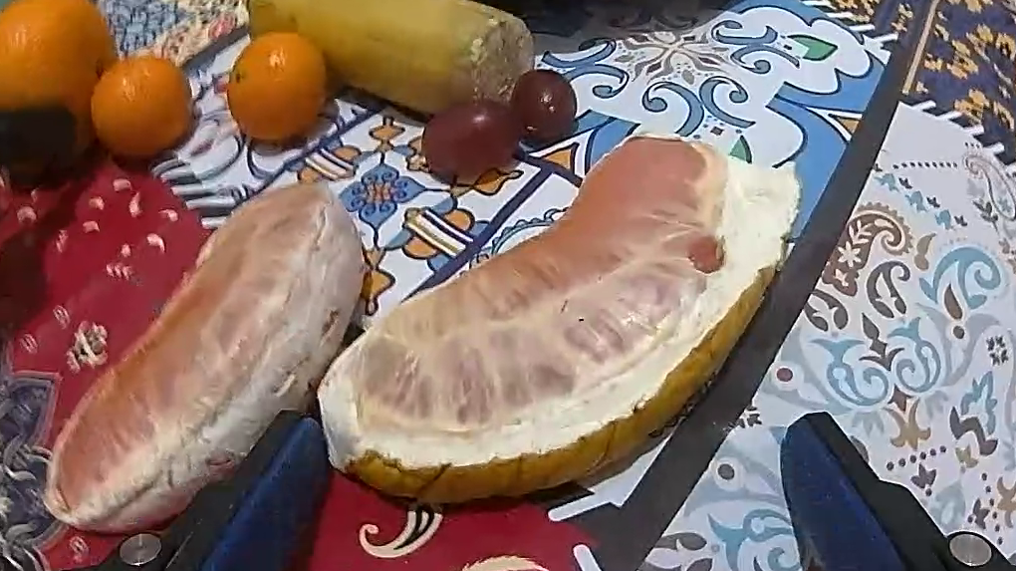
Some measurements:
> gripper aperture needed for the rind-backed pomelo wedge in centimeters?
4.5
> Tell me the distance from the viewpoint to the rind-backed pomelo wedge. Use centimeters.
10.6
